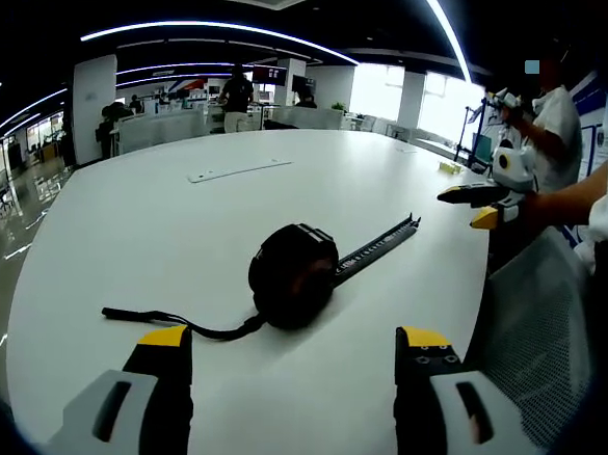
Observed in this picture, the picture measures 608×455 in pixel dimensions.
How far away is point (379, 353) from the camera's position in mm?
172

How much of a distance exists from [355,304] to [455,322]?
0.133 m

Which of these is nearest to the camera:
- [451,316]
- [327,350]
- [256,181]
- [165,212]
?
[327,350]

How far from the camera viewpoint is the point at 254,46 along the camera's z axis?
451.1cm

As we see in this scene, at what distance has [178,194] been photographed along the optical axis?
15.49 inches

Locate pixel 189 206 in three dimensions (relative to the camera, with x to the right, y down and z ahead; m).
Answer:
(-0.207, -0.039, 0.359)

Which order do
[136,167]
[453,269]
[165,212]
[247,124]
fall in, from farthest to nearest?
[247,124], [136,167], [165,212], [453,269]

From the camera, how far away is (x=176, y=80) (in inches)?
186.96

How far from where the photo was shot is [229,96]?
2541mm

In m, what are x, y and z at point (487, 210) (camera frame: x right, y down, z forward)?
(0.255, -0.025, 0.225)

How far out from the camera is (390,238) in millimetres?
324

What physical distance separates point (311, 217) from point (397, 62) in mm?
6431

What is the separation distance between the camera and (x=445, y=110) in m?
3.894

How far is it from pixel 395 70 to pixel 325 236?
21.260 feet

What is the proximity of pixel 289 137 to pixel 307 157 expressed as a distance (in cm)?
37.7

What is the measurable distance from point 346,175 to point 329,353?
510mm

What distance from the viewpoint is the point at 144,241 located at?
0.262 metres

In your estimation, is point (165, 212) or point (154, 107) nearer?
point (165, 212)

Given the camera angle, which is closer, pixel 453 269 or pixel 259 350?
pixel 259 350

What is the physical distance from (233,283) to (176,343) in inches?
5.93

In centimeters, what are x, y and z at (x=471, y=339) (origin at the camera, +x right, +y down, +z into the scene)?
(20.1, 13.3, 18.0)

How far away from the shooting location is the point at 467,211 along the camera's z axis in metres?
0.521

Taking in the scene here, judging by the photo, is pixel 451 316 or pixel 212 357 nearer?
pixel 212 357
